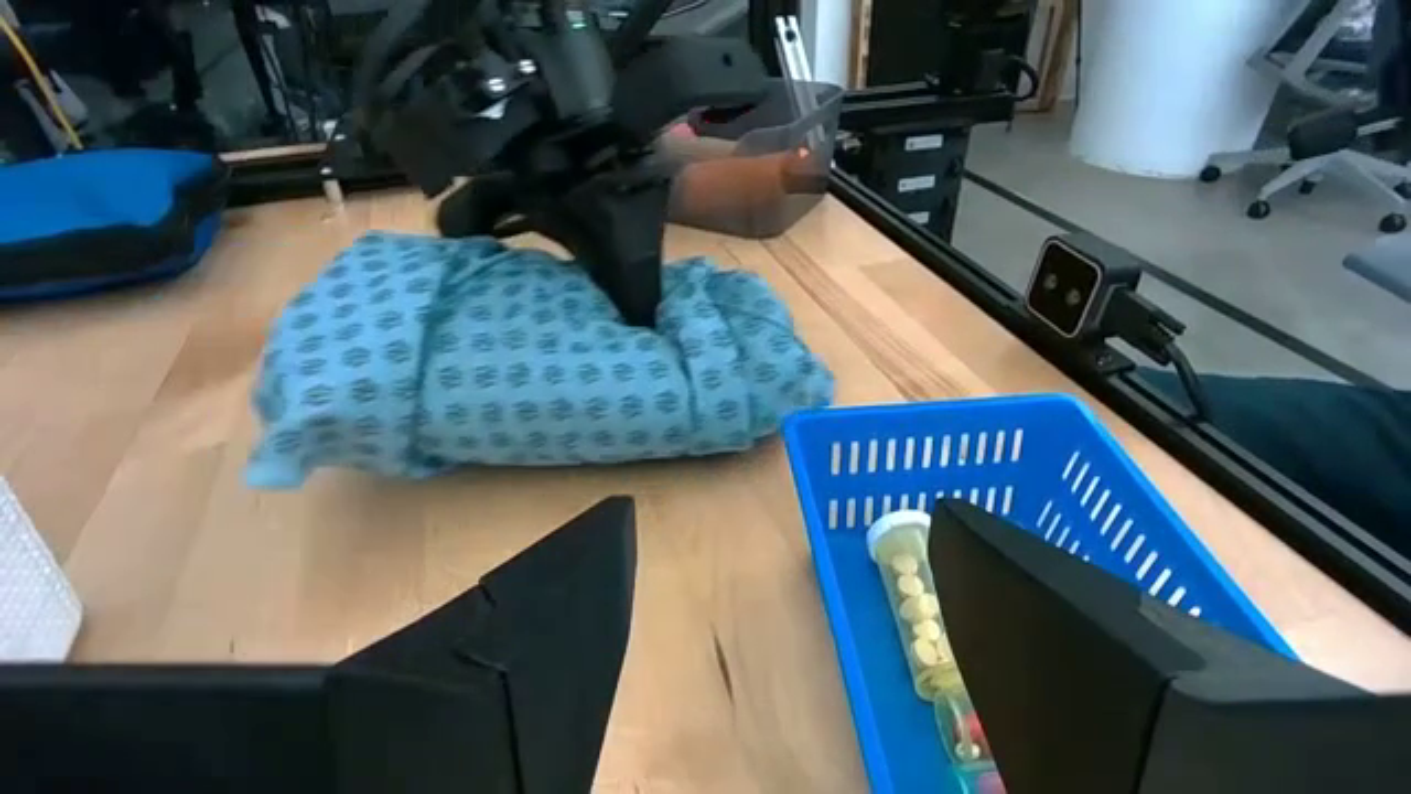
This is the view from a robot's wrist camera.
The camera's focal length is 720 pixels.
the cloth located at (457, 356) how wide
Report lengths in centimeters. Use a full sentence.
From the image, the width of the cloth located at (457, 356) is estimated at 9.6 cm.
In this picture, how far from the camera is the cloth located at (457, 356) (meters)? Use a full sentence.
The cloth located at (457, 356) has a depth from the camera of 0.289 m.
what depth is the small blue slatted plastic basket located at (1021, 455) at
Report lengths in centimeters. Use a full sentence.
From the lens, the small blue slatted plastic basket located at (1021, 455) is about 29.3 cm away.
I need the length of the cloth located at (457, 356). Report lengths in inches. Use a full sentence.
A ruler laid along the cloth located at (457, 356) would read about 8.7 in.
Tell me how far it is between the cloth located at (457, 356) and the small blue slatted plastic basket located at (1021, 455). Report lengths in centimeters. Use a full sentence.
The real-world distance between the cloth located at (457, 356) and the small blue slatted plastic basket located at (1021, 455) is approximately 23.5 cm.
